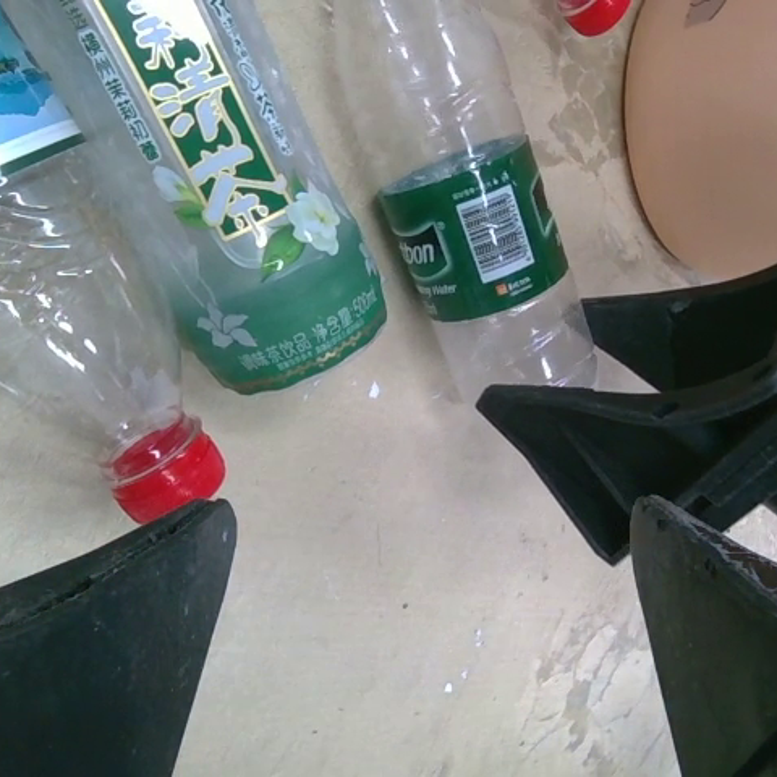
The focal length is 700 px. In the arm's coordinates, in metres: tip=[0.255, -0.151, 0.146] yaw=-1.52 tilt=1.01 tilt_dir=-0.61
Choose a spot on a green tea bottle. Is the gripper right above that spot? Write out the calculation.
Green tea bottle: at (254, 195)
Spot straight below the gripper: (222, 446)
Offset right in the image ≈ 0.000 m
Offset up in the image ≈ 0.073 m
Image right, in the arm's axes = (cos(yaw), sin(yaw)) = (cos(-1.52), sin(-1.52)) = (0.051, -0.999)
Image up, in the arm's axes = (-sin(yaw), cos(yaw)) = (0.999, 0.051)
Move = offset right · image right + offset up · image up = 0.000 · (0.051, -0.999) + 0.073 · (0.999, 0.051) = (0.073, 0.004) m
New position = tip + move = (0.255, -0.151) + (0.073, 0.004) = (0.328, -0.147) m
Length of the move = √(0.073² + 0.004²) = 0.073 m
Lined up (within 0.02 m)? 0.073 ≥ 0.02, so no
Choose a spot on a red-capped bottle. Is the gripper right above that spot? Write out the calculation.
Red-capped bottle: at (157, 473)
Spot straight below the gripper: (222, 446)
Offset right in the image ≈ -0.021 m
Offset up in the image ≈ -0.005 m
Image right, in the arm's axes = (cos(yaw), sin(yaw)) = (cos(-1.52), sin(-1.52)) = (0.051, -0.999)
Image up, in the arm's axes = (-sin(yaw), cos(yaw)) = (0.999, 0.051)
Move = offset right · image right + offset up · image up = -0.021 · (0.051, -0.999) + (-0.005) · (0.999, 0.051) = (-0.006, 0.021) m
New position = tip + move = (0.255, -0.151) + (-0.006, 0.021) = (0.249, -0.130) m
Length of the move = √((-0.006)² + 0.021²) = 0.022 m
Lined up (within 0.02 m)? 0.022 ≥ 0.02, so no
